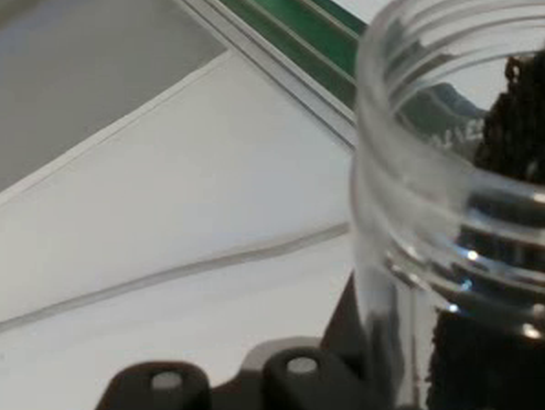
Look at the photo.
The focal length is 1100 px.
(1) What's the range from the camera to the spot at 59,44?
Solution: 101.3 centimeters.
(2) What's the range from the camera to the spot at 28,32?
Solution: 104.4 centimeters.
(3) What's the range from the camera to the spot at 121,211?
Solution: 84.0 centimeters.
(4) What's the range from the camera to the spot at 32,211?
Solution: 87.1 centimeters.
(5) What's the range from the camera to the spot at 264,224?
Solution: 78.5 centimeters.
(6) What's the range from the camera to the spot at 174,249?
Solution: 79.5 centimeters.
